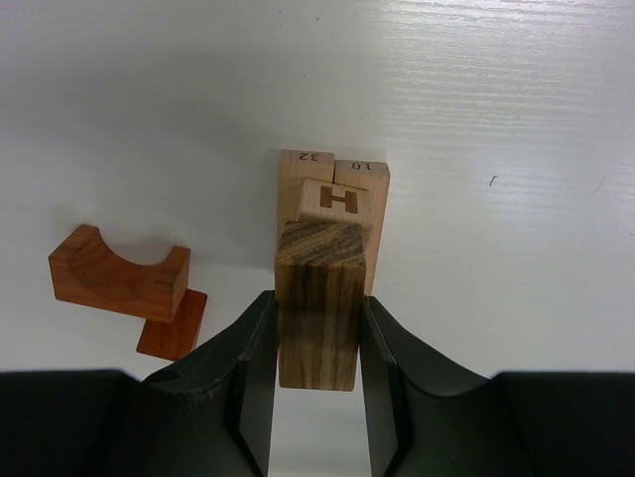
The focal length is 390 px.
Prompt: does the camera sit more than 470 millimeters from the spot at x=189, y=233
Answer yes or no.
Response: No

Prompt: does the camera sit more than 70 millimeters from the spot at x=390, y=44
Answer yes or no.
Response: Yes

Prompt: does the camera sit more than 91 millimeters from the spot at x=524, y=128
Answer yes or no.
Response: Yes

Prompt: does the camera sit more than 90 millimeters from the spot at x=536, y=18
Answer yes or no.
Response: Yes

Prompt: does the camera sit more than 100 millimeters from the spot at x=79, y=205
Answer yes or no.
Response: Yes

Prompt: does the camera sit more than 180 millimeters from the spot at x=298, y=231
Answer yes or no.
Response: No

